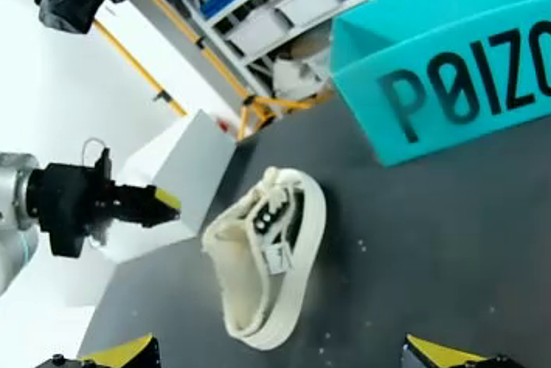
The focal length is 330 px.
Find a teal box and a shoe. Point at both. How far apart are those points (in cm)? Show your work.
Teal box: at (489, 45), depth: about 26.3 cm
Shoe: at (261, 244), depth: about 37.0 cm
Difference across the image: about 32.9 cm
Depth difference = 37.0 - 26.3 = 10.7 cm
Distance = sqrt(difference across the image^2 + depth difference^2) = sqrt(32.9^2 + 10.7^2) = 34.6 cm
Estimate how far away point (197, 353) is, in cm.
43.2
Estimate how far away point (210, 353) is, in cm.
41.8
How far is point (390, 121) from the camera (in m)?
0.375
